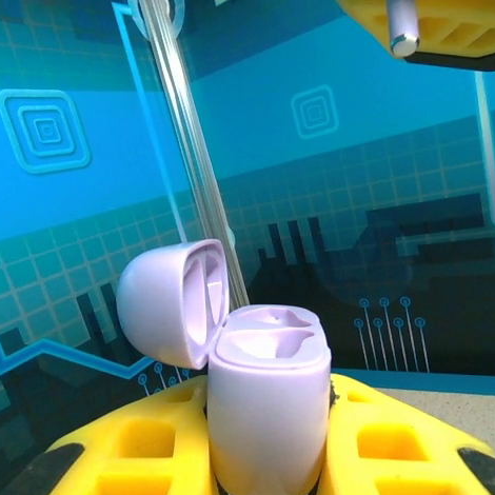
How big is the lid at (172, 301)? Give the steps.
Actual size ≈ 2.3 cm
Opposite edges: (170, 246), (176, 365)
Size in the image = √((176 - 170)² + (365 - 246)²) = 119 px
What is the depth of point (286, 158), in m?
0.731
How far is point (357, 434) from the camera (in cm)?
6.9
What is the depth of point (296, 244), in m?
0.775
